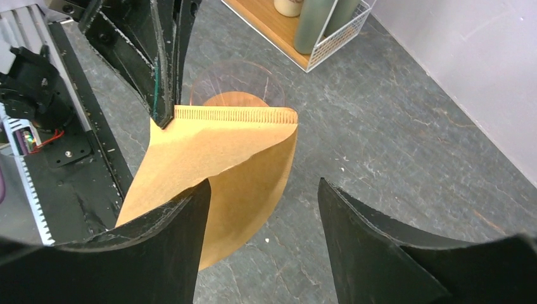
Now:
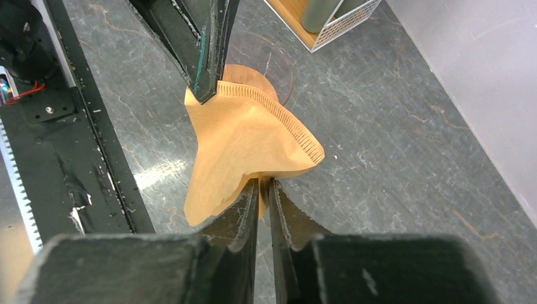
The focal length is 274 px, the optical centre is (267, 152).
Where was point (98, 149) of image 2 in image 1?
[114, 185]
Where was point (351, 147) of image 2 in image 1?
[357, 157]
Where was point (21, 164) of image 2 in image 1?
[45, 206]
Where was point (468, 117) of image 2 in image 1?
[473, 115]
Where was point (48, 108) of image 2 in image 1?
[67, 152]
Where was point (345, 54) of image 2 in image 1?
[340, 69]
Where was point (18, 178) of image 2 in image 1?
[43, 220]
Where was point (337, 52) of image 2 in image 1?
[332, 69]
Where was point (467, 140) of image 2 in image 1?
[476, 138]
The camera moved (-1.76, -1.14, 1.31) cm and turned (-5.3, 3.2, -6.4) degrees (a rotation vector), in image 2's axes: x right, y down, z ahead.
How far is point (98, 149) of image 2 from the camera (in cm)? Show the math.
In image 1: (114, 185)
Lens distortion: small
Corrected for the turn = (114, 185) rotated by (5.3, -3.2, 6.4) degrees = (93, 142)
Disparity in y = 142 - 149 = -7 px, too small to triangulate
Estimated depth ≈ 45.2 cm
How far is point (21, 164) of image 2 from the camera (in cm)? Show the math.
In image 1: (45, 206)
Lens distortion: small
Corrected for the turn = (45, 206) rotated by (5.3, -3.2, 6.4) degrees = (17, 155)
Disparity in y = 155 - 164 = -9 px, too small to triangulate
Estimated depth ≈ 41.8 cm
